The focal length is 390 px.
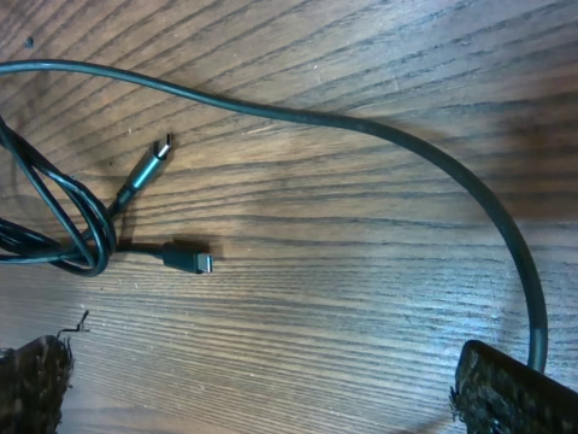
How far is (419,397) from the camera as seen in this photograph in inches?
6.19

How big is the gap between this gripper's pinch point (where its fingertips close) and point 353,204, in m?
0.065

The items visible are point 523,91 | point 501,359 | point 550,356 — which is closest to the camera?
point 501,359

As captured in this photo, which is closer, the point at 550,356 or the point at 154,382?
the point at 550,356

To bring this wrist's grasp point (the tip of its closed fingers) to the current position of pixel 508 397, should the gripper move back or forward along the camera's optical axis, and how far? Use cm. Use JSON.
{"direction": "back", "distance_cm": 1.7}

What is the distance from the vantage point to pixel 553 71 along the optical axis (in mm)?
102

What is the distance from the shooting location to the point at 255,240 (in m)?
0.164

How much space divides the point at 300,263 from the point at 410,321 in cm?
4.6

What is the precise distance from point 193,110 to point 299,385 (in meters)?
0.133

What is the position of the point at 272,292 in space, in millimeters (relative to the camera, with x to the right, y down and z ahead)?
(-7, 33, 171)

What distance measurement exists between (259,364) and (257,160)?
0.339 feet

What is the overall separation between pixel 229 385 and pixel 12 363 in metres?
0.152

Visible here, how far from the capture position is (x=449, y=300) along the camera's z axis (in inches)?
5.39

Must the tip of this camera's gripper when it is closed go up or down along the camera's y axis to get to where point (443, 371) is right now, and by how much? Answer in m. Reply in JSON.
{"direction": "down", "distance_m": 0.023}

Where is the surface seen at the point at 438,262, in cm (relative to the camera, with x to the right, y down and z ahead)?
(5.0, 1.5, 13.3)

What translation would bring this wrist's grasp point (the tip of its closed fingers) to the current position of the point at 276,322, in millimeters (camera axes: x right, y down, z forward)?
(-1, 13, 82)

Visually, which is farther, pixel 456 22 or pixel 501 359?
pixel 456 22

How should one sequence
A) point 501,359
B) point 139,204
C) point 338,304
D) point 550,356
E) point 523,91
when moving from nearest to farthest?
point 501,359, point 523,91, point 550,356, point 338,304, point 139,204

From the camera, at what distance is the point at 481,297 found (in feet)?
0.431

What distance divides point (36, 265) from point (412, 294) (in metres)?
0.245

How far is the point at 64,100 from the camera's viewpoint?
18.4 centimetres

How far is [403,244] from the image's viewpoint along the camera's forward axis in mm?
136

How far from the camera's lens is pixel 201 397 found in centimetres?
22.6

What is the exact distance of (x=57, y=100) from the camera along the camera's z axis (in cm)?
18.7

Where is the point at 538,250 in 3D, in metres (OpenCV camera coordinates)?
(0.074, 0.010, 0.119)

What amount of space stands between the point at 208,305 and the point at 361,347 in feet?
0.252

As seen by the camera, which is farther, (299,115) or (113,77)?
(113,77)
